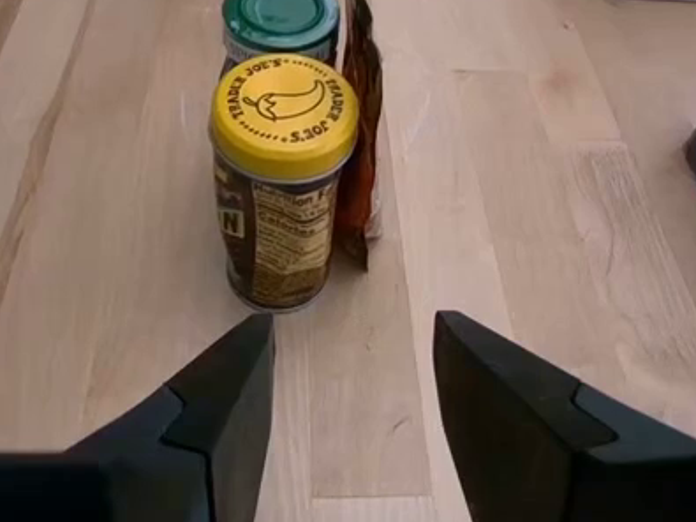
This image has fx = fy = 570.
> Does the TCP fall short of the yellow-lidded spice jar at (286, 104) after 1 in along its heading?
Yes
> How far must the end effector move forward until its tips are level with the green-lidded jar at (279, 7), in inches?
About 5.3 in
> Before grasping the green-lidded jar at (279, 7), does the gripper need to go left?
Yes
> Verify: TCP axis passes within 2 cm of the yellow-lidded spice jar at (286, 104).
No
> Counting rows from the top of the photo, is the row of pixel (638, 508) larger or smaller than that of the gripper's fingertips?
Larger
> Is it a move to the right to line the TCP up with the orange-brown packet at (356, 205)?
Yes
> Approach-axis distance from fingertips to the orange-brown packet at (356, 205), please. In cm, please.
About 11.7 cm
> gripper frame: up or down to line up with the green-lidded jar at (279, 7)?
Up
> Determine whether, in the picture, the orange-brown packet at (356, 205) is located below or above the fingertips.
Above
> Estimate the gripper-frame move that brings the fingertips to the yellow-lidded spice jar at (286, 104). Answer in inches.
Left 0.6 in, up 1.2 in and forward 3.5 in
